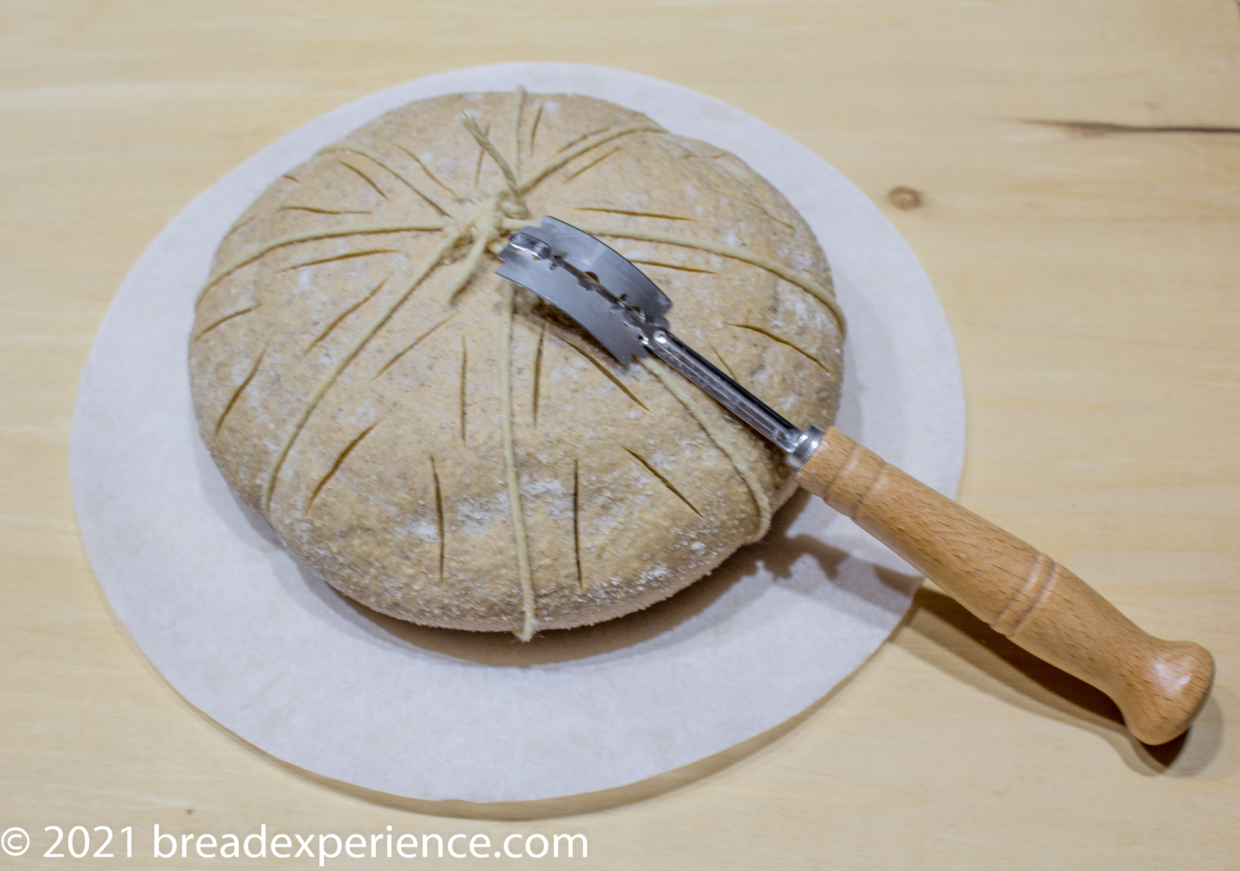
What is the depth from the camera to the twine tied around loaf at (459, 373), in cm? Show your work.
Opposite edges: (189, 365), (843, 365)
Physical size across the line of sight ≈ 15.1 cm
Size in the image = 843 - 189 = 654 px
Focal length ≈ 1760 px
Depth = focal length * physical size / size in the image = 1760 * 15.1 / 654 = 40.6 cm
